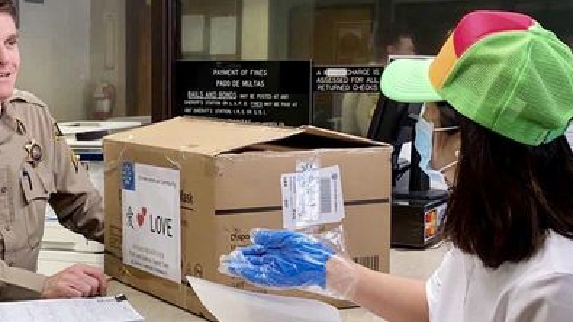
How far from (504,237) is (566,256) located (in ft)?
0.27

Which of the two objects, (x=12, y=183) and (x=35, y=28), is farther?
(x=35, y=28)

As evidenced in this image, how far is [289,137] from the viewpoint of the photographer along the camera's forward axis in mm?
2185

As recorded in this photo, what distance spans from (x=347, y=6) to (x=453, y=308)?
222 centimetres

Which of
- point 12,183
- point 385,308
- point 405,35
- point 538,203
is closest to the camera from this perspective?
point 538,203

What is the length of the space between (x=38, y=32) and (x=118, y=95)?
1.64ft

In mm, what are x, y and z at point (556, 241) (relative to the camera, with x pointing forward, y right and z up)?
(1465, 367, -111)

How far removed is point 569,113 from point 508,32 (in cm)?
14

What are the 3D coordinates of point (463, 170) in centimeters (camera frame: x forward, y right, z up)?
(151, 25, -1)

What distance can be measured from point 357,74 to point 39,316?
1912 millimetres

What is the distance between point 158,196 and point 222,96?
64.3 inches

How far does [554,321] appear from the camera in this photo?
1396 millimetres

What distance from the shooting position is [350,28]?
3.75 m

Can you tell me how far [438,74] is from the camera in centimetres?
156

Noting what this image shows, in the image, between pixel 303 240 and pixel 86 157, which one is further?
pixel 86 157

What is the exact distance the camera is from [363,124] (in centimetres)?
376

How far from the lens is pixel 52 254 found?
143 inches

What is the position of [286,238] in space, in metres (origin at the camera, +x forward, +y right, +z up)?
(2.03, 0.00, -0.15)

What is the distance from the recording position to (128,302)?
228 centimetres

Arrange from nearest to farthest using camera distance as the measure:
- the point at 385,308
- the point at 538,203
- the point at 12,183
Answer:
the point at 538,203 → the point at 385,308 → the point at 12,183

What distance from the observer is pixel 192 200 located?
214 cm

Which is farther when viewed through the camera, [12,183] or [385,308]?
[12,183]

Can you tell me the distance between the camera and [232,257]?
2015mm
